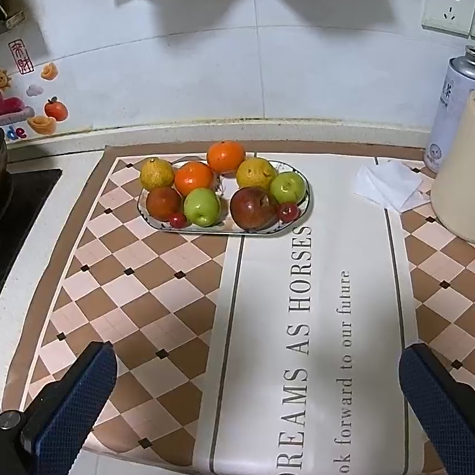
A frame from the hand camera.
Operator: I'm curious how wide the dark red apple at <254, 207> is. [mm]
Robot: approximately 65 millimeters
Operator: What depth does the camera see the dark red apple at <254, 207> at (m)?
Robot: approximately 0.484 meters
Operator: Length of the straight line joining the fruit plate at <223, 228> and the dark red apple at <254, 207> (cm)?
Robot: approximately 7.4 centimeters
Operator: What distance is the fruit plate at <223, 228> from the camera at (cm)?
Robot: approximately 53.5 centimeters
